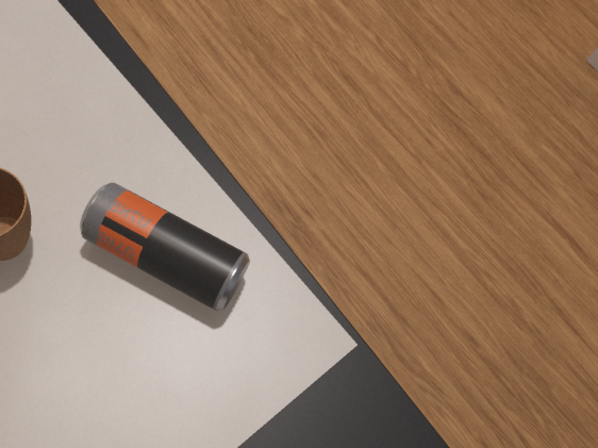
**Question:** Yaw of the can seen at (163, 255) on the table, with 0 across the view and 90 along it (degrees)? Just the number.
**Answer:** 26

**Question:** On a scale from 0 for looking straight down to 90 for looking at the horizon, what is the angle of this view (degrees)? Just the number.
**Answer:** 28

